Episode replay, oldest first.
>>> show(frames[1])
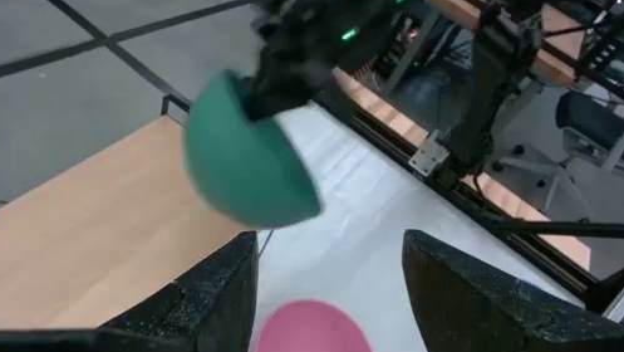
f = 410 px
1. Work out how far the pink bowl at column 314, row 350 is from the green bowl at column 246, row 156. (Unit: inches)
about 12.0 in
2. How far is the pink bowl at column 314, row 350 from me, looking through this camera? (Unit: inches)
about 20.6 in
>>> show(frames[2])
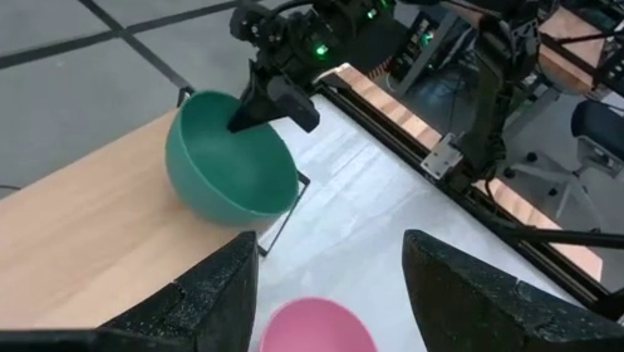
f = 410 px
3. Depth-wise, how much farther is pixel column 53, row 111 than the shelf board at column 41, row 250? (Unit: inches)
about 52.3 in
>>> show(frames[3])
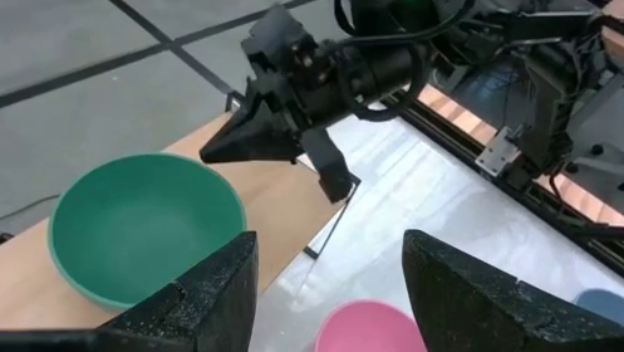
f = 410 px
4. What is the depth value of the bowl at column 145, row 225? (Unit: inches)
about 13.8 in
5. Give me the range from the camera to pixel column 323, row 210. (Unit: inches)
about 18.5 in
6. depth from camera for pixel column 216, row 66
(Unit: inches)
about 90.5 in
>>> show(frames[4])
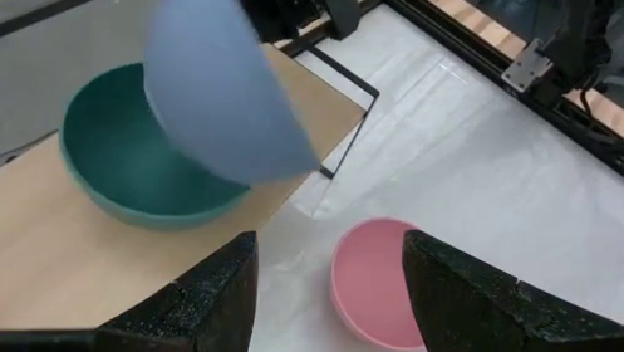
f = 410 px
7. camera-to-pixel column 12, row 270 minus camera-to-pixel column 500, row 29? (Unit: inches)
about -24.6 in
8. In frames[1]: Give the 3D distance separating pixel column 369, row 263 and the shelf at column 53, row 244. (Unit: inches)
about 19.0 in
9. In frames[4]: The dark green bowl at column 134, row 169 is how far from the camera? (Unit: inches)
about 12.8 in
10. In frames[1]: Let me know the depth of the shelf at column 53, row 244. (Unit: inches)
about 13.7 in
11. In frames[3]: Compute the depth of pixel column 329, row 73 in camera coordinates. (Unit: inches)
about 12.1 in
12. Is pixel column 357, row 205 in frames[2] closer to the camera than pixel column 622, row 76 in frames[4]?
yes
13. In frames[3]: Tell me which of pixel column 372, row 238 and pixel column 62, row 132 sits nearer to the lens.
pixel column 372, row 238
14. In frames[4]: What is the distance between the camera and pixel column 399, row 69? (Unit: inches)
about 30.3 in
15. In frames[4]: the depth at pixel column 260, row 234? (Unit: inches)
about 21.0 in
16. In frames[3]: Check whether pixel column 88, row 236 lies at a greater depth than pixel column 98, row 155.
no
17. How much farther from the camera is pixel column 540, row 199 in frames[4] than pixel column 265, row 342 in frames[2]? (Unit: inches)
7.7 in
